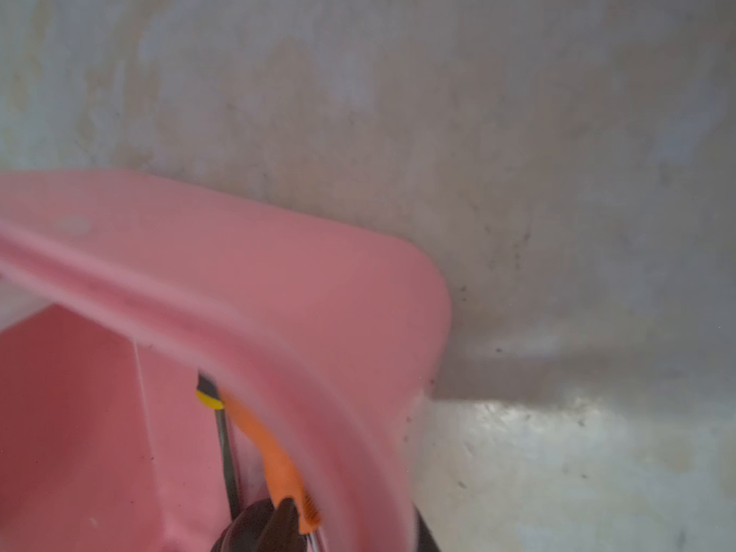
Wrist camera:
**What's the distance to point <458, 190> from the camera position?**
90 mm

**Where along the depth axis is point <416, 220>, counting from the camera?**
97 mm

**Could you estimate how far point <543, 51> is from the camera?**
76 mm

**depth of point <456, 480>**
120 mm

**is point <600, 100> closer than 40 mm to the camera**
nope

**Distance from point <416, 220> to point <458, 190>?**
13 mm

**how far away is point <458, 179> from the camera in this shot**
90 mm

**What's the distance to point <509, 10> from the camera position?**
76 mm

